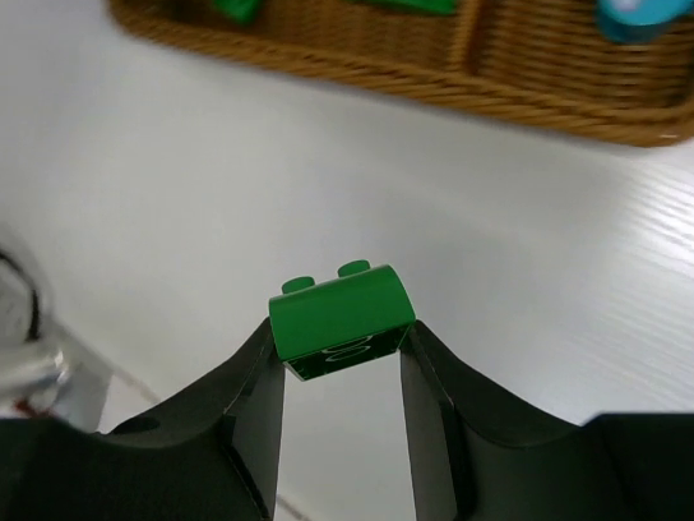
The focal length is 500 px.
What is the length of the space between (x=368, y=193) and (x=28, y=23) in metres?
0.405

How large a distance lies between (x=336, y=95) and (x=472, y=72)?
0.102m

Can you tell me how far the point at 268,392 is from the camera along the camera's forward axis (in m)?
0.107

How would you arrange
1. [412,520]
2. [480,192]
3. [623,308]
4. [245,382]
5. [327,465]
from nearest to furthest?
[245,382] → [623,308] → [480,192] → [412,520] → [327,465]

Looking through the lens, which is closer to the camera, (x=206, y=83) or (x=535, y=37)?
(x=535, y=37)

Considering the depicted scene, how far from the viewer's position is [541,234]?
0.297 meters

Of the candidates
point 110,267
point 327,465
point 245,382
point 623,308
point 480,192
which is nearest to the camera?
point 245,382

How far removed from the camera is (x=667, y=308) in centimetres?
27.2

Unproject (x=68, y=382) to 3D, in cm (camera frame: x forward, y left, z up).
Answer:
(49.5, 27.5, -12.0)

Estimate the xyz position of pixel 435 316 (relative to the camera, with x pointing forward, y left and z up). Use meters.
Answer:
(0.333, -0.059, -0.037)

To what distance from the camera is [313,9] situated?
0.342 m

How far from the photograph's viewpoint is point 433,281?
0.331m

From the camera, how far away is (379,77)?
0.270 m

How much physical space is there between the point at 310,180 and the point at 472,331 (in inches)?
6.09

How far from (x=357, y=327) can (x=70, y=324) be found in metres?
0.490

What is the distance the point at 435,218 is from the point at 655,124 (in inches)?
5.46

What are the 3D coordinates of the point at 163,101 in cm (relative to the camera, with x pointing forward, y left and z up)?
(42.1, 15.4, 13.4)

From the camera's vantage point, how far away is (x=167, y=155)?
42.5 centimetres

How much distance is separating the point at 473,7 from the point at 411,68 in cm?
4.2

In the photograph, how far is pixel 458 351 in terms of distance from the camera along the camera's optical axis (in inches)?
12.93

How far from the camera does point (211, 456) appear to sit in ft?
0.207

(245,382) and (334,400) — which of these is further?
(334,400)

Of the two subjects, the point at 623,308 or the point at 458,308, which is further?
the point at 458,308
